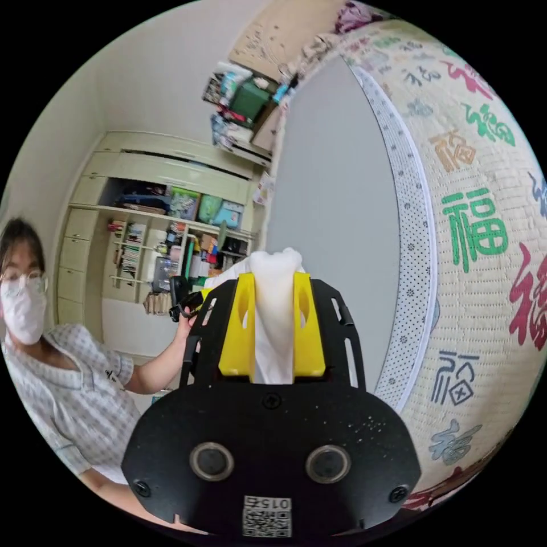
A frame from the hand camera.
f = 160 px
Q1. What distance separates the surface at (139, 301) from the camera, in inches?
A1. Roughly 88.3 in from the viewpoint.

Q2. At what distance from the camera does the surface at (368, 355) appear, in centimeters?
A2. 22.0 cm from the camera.

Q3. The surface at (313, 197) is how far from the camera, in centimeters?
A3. 39.4 cm.

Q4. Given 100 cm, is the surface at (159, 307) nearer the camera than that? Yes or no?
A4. No

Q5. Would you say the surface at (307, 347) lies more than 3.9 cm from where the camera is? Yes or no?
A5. Yes

